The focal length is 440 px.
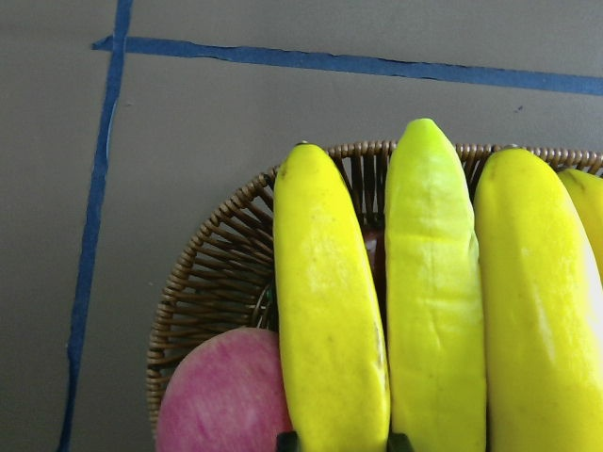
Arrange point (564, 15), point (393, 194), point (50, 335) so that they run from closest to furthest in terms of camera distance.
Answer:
point (393, 194) → point (564, 15) → point (50, 335)

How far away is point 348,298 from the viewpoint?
0.15 m

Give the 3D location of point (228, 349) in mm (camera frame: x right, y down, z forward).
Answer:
(-32, 54, 188)

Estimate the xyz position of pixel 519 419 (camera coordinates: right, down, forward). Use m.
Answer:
(0.071, 0.064, 0.142)

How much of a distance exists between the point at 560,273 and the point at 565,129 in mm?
139

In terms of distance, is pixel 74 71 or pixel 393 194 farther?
pixel 74 71

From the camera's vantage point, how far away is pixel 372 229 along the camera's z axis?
0.18 meters

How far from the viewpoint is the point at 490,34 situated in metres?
0.25

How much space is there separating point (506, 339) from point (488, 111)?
0.15 m

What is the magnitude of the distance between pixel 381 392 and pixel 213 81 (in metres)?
0.20

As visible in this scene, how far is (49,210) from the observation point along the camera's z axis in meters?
0.28

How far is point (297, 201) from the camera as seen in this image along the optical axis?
6.68 inches

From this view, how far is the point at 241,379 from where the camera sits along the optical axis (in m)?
0.18

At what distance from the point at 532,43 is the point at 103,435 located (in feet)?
1.14

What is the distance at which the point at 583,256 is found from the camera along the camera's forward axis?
0.15m

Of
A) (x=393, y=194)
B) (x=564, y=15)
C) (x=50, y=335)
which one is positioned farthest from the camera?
(x=50, y=335)

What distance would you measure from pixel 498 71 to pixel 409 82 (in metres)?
0.05

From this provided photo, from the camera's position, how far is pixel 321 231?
0.16 meters

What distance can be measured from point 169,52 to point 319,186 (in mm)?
163

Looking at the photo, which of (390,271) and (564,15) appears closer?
(390,271)

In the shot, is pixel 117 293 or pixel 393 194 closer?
pixel 393 194

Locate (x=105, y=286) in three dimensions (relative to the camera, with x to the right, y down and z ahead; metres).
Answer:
(-0.122, 0.039, 0.270)

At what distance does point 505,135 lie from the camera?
0.818ft
